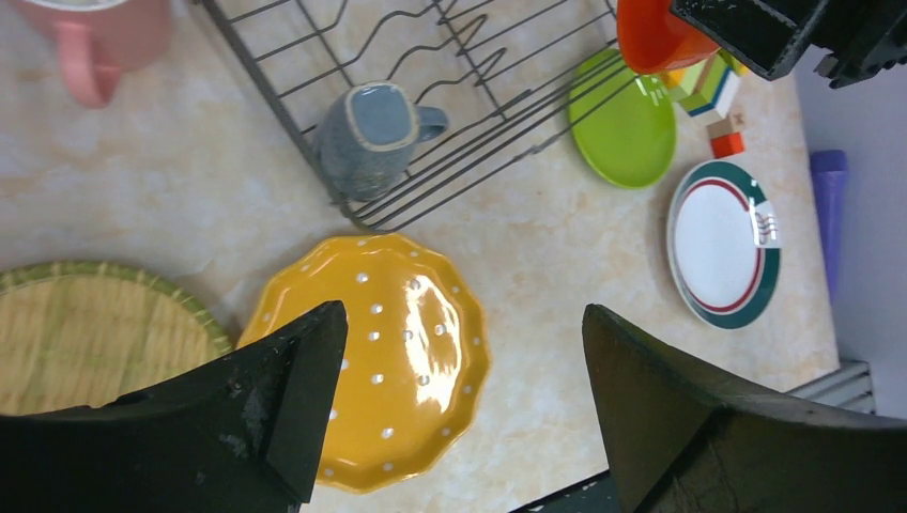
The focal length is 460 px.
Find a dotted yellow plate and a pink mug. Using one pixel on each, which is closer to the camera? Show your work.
Dotted yellow plate: pixel (396, 353), depth ~ 37.3 cm
Pink mug: pixel (102, 37), depth ~ 24.5 cm
Comparison: 24.5 < 37.3
Closer: pink mug
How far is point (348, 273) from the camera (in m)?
0.361
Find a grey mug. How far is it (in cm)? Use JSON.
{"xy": [369, 134], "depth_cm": 26.9}
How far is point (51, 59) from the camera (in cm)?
29.9
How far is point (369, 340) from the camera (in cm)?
36.5
